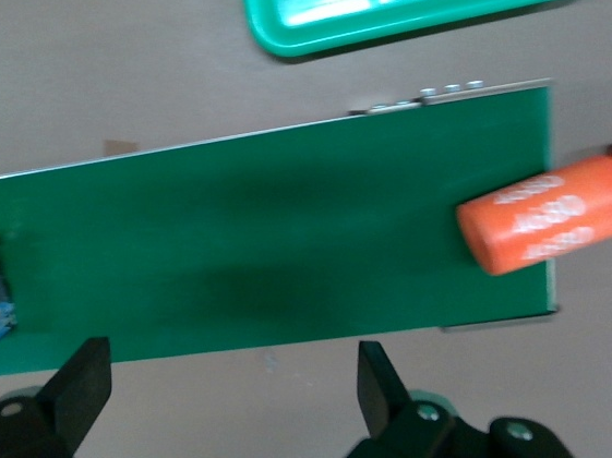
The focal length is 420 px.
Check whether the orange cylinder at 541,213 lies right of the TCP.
Yes
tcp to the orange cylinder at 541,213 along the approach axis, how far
8.6 centimeters
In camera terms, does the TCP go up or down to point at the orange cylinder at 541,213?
Up
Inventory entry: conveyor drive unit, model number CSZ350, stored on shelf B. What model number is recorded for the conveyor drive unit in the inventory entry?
The recorded model number is CSZ350.
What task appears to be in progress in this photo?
Possibly handling objects on a green conveyor belt.
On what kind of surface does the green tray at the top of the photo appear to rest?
A plain, greyish-beige flat surface.
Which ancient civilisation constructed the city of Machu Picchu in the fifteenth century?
Machu Picchu was constructed by the Inca civilisation.
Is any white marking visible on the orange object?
Yes, there is.
